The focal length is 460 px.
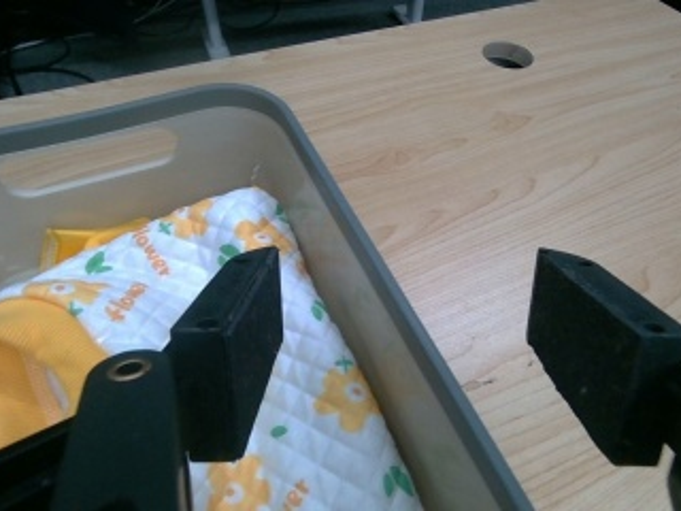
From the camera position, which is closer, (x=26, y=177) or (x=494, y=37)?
(x=26, y=177)

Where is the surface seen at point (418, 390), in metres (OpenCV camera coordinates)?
(0.028, 0.049, 0.165)

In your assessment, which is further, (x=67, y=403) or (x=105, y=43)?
(x=105, y=43)

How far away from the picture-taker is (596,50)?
17.61 inches

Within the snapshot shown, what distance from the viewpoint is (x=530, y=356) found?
0.25m

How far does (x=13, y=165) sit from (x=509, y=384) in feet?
0.87

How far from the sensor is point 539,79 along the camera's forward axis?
1.350ft

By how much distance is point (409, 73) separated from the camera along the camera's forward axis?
409mm

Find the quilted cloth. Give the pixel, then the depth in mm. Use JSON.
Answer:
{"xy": [305, 352], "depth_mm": 206}

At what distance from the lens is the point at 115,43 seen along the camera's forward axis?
162.9 cm

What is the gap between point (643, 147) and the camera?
1.173ft

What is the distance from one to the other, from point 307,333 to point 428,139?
8.22 inches

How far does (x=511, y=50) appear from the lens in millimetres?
444

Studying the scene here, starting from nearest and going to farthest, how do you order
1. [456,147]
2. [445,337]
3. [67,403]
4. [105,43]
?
1. [67,403]
2. [445,337]
3. [456,147]
4. [105,43]

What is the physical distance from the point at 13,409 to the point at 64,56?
1.74 meters

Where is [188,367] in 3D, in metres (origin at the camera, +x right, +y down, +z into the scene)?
(-0.023, 0.017, 0.071)

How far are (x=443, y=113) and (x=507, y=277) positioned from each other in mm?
163

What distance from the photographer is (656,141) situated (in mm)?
363
